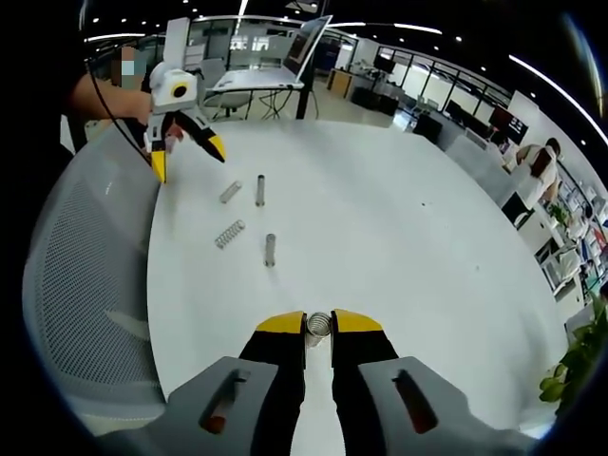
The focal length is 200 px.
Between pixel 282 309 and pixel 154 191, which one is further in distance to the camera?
pixel 154 191

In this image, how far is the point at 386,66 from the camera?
3424mm

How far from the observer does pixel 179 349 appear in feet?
0.53

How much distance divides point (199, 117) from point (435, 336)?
0.52 metres

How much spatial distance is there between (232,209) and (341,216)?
195 mm

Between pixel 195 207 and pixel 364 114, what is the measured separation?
4.54 meters

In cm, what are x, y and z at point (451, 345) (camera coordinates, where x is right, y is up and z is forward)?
(22.3, -19.4, 22.2)

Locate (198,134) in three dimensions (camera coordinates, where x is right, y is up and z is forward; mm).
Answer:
(-183, 144, 261)

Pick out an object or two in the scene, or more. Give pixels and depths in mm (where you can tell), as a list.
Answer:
- small spring [319, 324]: 112 mm
- grey mesh chair [85, 284]

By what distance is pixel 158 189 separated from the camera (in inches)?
12.81

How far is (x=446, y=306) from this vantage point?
0.27 meters

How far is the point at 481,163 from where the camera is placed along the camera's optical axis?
73.4 centimetres

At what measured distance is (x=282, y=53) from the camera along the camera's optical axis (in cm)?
361.5

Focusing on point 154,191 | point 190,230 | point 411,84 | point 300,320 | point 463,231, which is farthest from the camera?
point 411,84

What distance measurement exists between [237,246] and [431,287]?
1.072 ft

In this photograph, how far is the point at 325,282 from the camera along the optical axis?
0.884 feet

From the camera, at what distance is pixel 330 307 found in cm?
24.6

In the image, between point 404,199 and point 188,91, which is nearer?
point 188,91
